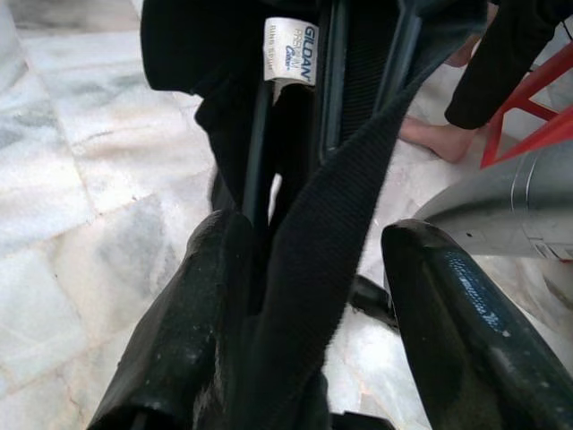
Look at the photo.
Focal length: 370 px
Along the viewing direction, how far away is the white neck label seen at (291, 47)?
I'd say 4.7 inches.
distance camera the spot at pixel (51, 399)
The camera is 26.1 inches from the spot at pixel (51, 399).
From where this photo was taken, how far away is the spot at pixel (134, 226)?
It's roughly 32.1 inches from the lens.
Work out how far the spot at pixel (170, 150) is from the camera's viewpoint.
Roughly 35.6 inches from the viewpoint.
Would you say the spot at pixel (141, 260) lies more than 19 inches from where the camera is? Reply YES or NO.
YES
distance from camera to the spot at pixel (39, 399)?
Its depth is about 26.1 inches.
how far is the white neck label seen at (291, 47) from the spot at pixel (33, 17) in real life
I get 48.5 inches.
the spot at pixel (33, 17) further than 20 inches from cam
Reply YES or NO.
YES
